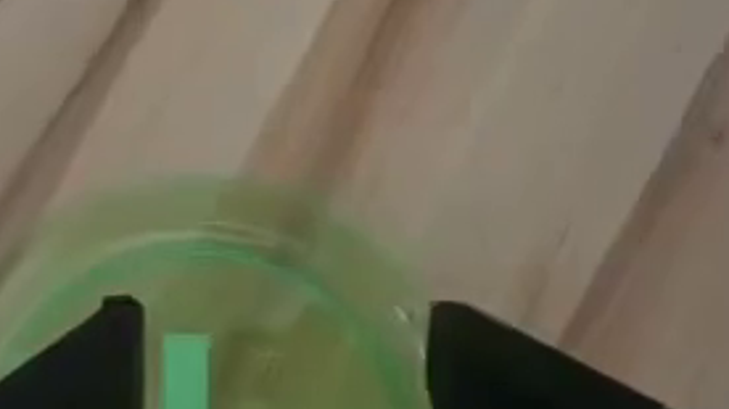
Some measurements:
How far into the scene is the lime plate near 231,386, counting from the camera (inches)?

Around 8.6 inches.

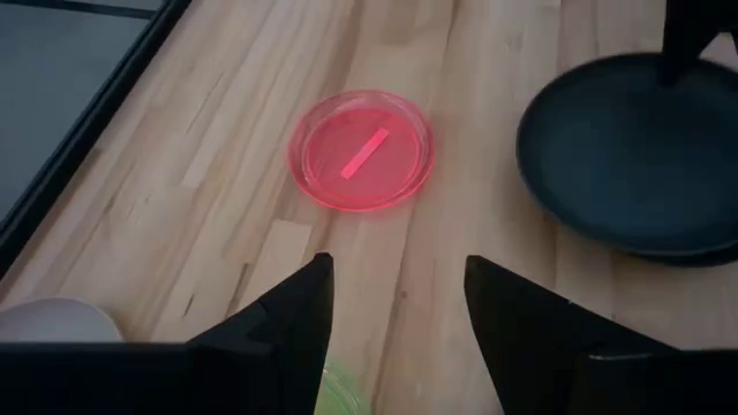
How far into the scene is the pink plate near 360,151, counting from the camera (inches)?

Around 16.0 inches.

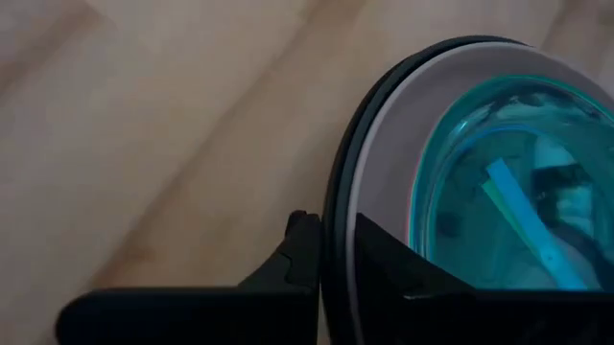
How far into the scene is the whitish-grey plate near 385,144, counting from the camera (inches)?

Around 4.5 inches.

